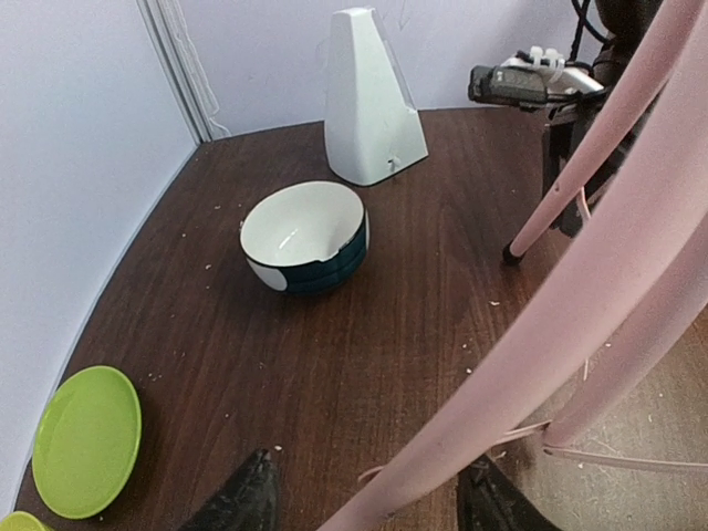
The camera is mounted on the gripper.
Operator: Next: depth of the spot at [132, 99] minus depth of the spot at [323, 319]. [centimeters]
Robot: Approx. 15.2 cm
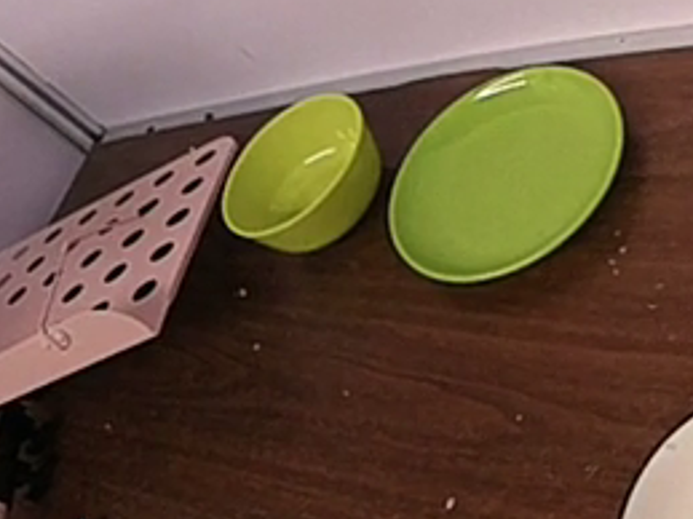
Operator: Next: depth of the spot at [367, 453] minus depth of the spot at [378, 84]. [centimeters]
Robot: Approx. -21.1 cm
